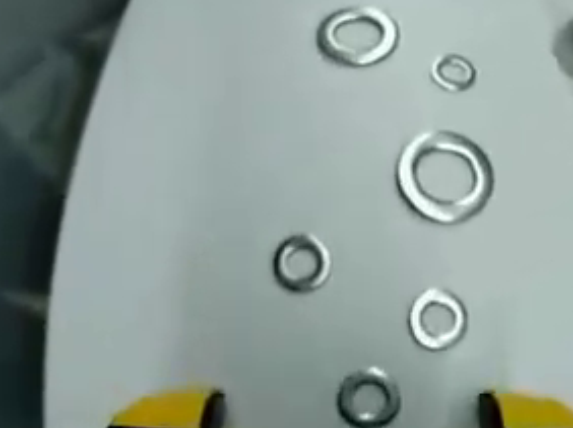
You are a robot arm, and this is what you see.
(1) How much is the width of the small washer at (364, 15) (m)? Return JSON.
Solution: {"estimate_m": 0.035}
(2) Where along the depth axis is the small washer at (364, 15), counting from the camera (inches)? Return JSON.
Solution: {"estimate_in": 7.2}
